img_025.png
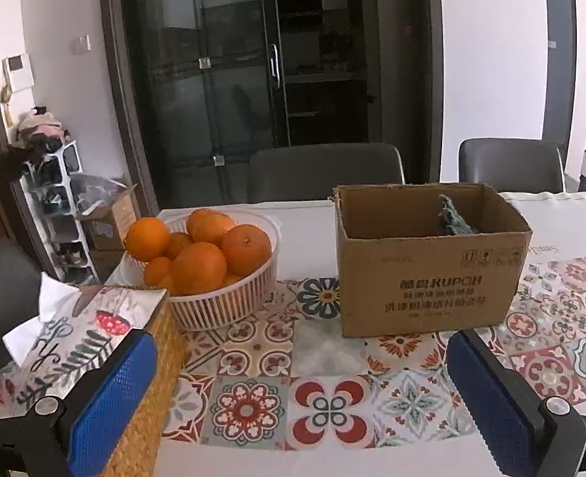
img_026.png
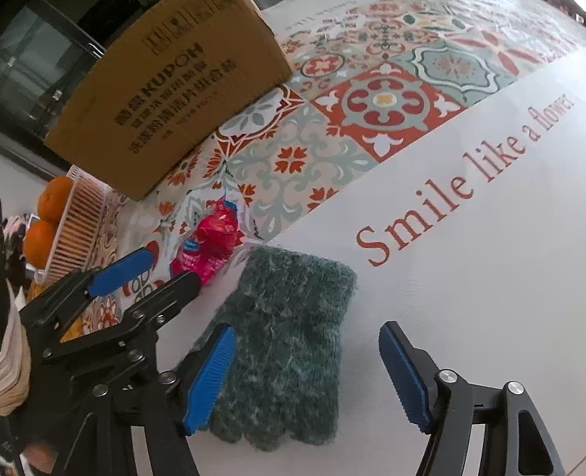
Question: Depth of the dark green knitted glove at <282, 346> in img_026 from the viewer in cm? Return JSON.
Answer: {"answer_cm": 11}

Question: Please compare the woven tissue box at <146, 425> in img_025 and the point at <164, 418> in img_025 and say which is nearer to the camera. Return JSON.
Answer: {"answer": "woven tissue box at <146, 425> in img_025"}

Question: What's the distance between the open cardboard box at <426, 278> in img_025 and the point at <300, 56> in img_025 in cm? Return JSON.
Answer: {"answer_cm": 157}

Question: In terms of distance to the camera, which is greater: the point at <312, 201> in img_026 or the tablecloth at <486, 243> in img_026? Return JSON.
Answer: {"answer": "point at <312, 201> in img_026"}

